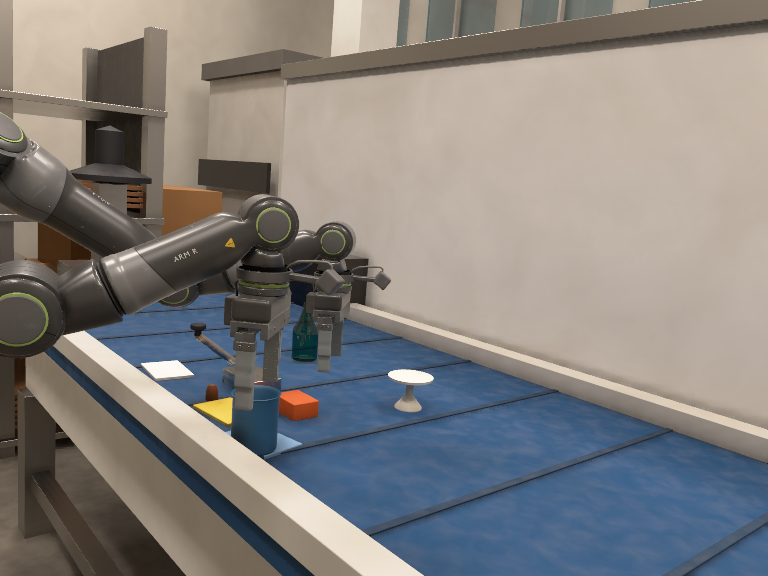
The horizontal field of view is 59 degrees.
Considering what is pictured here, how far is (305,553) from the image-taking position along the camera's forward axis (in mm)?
849

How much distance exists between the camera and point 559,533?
990 millimetres

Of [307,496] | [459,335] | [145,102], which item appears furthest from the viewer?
[145,102]

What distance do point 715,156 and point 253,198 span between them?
1.113m

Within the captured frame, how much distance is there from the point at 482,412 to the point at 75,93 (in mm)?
4636

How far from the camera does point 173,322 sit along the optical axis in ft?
6.968

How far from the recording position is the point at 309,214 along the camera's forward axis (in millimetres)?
2716

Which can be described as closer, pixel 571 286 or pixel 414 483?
pixel 414 483

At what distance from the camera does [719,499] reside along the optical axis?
114.9 cm

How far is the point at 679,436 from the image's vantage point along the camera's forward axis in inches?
56.97

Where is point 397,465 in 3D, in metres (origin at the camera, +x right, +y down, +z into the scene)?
(0.024, 0.310, 1.183)

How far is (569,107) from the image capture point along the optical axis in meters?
1.763

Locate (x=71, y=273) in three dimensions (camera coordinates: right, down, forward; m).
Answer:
(-0.348, -0.016, 0.756)

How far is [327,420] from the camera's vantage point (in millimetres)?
1375

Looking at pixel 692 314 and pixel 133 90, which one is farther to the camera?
pixel 133 90

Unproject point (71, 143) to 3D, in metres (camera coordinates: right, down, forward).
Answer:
(-2.328, -1.076, 5.050)

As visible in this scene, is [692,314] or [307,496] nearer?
[307,496]

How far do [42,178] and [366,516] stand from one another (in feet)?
2.332

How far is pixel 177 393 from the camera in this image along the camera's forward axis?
146.5 centimetres

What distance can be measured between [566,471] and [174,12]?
5241 millimetres

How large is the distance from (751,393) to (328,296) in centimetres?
94.9

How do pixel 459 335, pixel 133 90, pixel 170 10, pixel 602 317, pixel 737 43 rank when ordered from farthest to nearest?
pixel 170 10 > pixel 133 90 > pixel 459 335 > pixel 602 317 > pixel 737 43

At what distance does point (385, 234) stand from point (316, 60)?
0.777m
